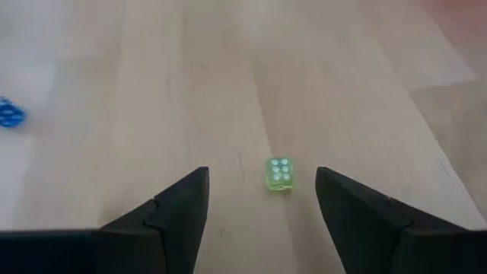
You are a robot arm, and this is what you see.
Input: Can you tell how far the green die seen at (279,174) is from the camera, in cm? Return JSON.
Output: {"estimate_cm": 12.7}
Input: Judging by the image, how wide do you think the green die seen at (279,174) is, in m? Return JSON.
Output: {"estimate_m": 0.014}
